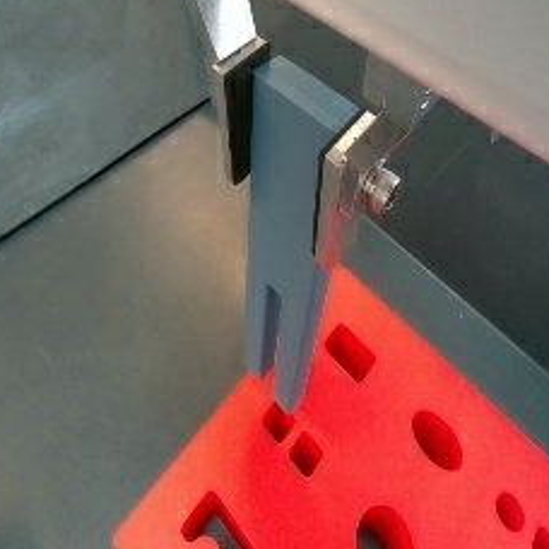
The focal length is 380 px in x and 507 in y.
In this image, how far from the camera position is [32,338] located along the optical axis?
1.074ft

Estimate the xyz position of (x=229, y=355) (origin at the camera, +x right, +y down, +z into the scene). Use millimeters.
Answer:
(-40, 54, 335)

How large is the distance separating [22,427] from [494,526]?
1.136ft

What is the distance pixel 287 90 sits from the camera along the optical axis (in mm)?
129

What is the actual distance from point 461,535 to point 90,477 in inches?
10.26

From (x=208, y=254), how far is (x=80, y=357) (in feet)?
0.46

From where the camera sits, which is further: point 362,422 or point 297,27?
point 297,27

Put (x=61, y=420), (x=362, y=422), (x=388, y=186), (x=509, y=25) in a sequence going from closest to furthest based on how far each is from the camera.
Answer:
(x=509, y=25) < (x=388, y=186) < (x=362, y=422) < (x=61, y=420)

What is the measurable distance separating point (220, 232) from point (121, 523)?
222 millimetres

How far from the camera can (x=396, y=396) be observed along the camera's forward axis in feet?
0.91

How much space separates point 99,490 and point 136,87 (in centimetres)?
34.1

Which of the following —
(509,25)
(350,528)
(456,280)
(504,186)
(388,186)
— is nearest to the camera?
(509,25)

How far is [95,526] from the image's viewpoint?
26.4 cm

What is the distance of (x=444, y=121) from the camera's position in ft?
1.14

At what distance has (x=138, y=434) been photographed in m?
0.30

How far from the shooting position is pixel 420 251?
400 millimetres

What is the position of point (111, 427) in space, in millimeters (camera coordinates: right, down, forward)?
(-131, 92, 298)

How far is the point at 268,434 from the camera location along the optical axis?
255mm

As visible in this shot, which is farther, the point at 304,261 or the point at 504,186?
the point at 504,186

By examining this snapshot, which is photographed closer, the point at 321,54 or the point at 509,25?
the point at 509,25

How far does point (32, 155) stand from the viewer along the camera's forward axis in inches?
15.28

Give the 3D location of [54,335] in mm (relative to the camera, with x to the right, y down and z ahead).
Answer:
(-198, 41, 331)

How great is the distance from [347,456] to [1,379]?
28.6 cm
